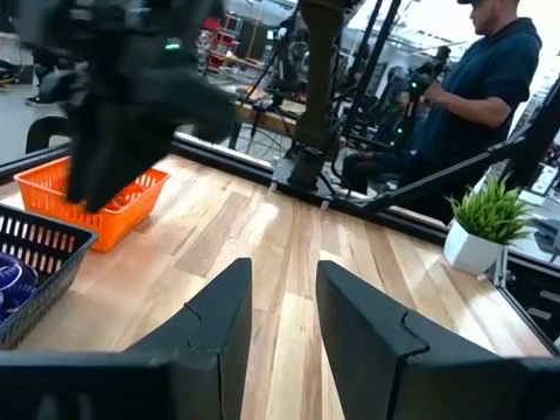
lens-to-surface at (x=316, y=49) distance (meters): 0.591
the surface at (x=6, y=140) distance from lens (meters): 2.361
the black basket camera range (meters): 0.313
